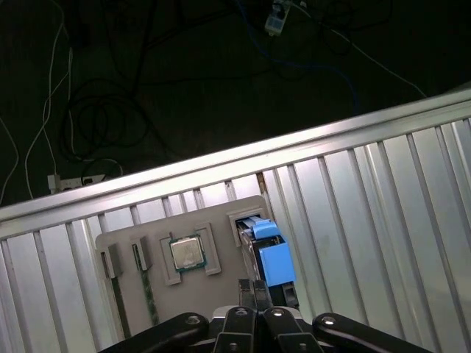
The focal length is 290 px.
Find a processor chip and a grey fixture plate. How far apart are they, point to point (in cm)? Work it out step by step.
Processor chip: at (188, 254), depth ~ 33.2 cm
Grey fixture plate: at (202, 303), depth ~ 34.0 cm
Difference in the image plane ~ 6.2 cm
Depth difference = 34.0 - 33.2 = 0.8 cm
Total distance = sqrt(difference in the image plane**2 + depth difference**2) = sqrt(6.2**2 + 0.8**2) = 6.3 cm
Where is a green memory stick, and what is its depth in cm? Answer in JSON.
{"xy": [149, 295], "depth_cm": 32.5}
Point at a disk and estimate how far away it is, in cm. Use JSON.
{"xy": [274, 263], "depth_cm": 19.7}
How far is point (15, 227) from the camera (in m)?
0.345
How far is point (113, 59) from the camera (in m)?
1.190
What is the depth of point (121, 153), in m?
1.175
